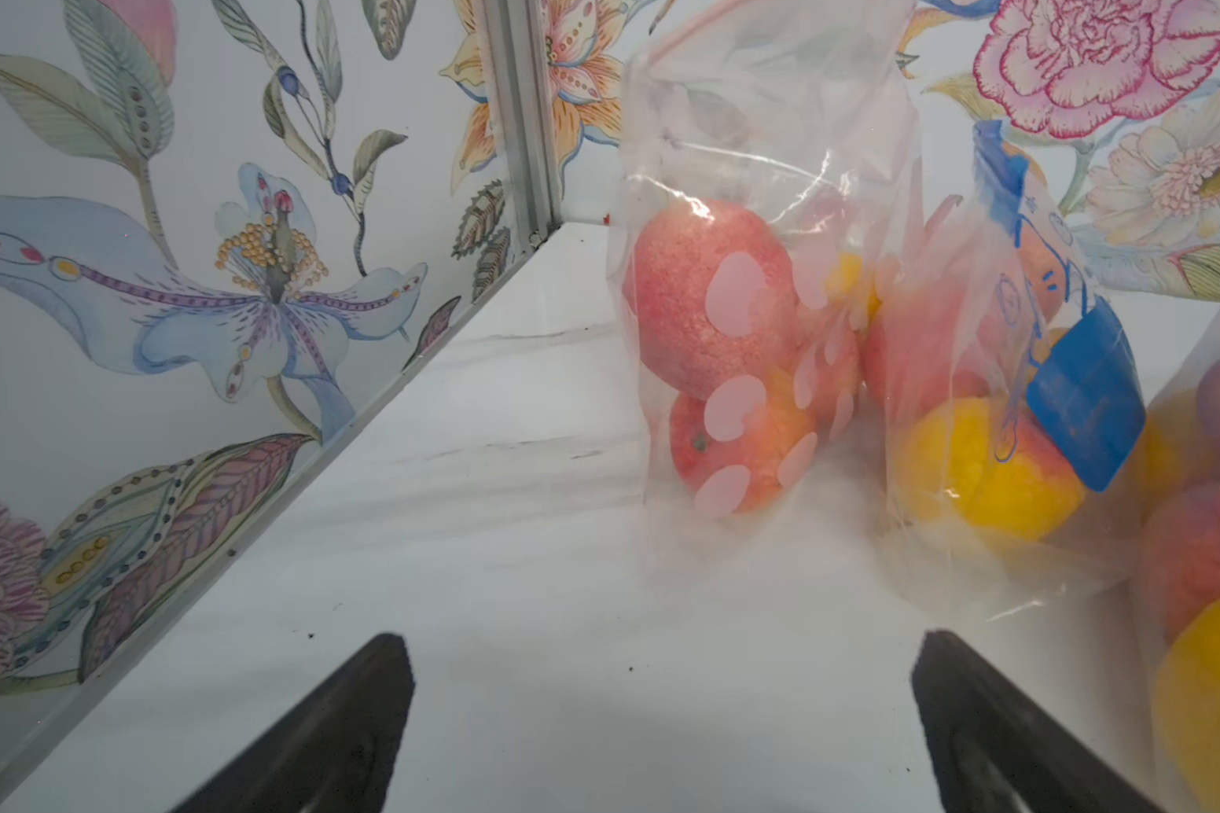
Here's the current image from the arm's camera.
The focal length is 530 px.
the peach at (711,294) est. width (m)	0.05
